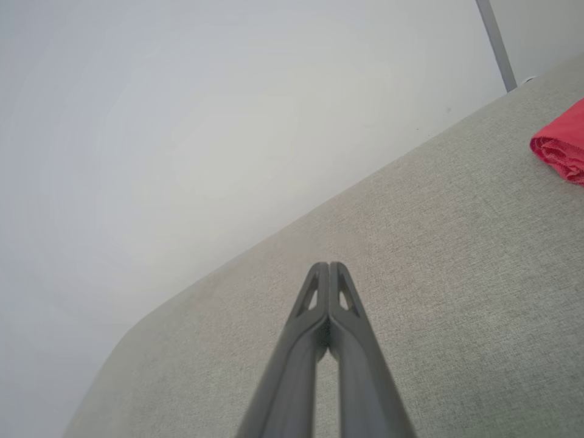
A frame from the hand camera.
Input: What's the distance from my viewpoint to point (318, 33) (mm)? Just the number.
Output: 515
Input: What's the distance from my viewpoint to point (254, 56) (mm)? Just the number.
Output: 547
Input: What's the distance from my viewpoint to point (496, 269) (mm)? Just the number.
Output: 191
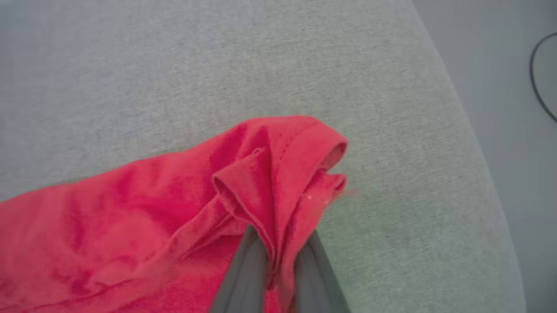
Input: What's the distance from my viewpoint to point (39, 93) (mm)? Just the number.
Output: 174
Input: What's the distance from my viewpoint to point (36, 214) (mm)? Just the number.
Output: 150
Input: What's the distance from my viewpoint to point (38, 151) (mm)? Just the number.
Output: 162
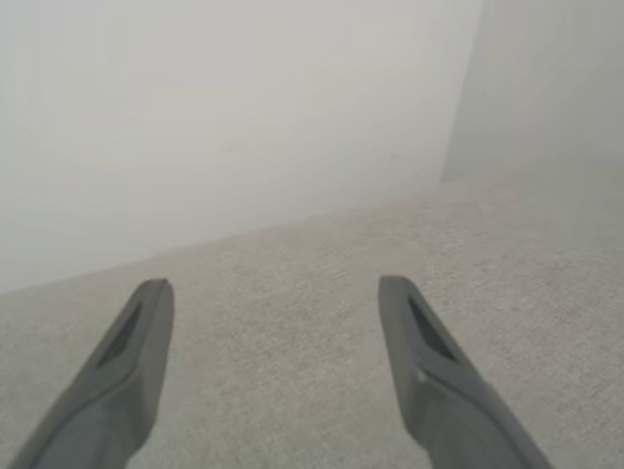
Input: What's the distance from my viewpoint to point (400, 459) (mm)? Just the number.
Output: 189
Input: What's the distance from my viewpoint to the white wall @ (32, 51) (mm)? Just the number.
Output: 364
Input: What's the distance from my viewpoint to point (430, 266) (mm)? Just the number.
Output: 313
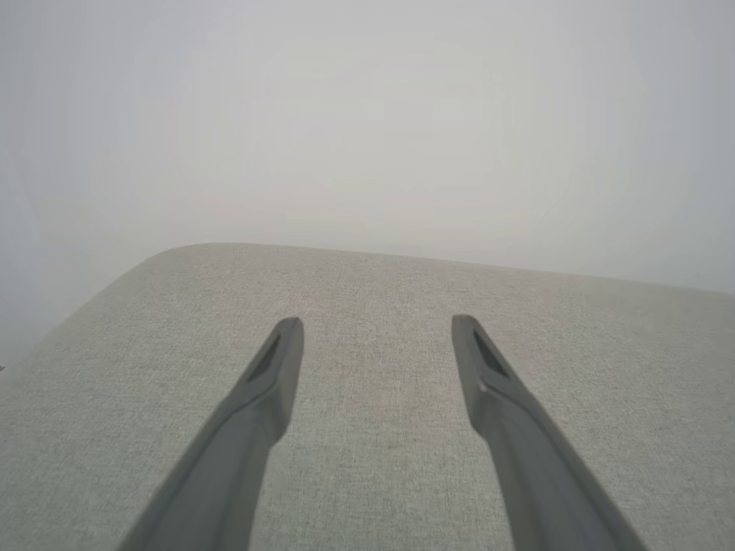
Input: What's the distance from my viewpoint to point (297, 232) (mm)? Just the number.
Output: 679
Input: What's the distance from my viewpoint to point (336, 152) (mm)? Just the number.
Output: 614
Input: What's the distance from my viewpoint to point (706, 363) (mm)? Just the number.
Output: 315
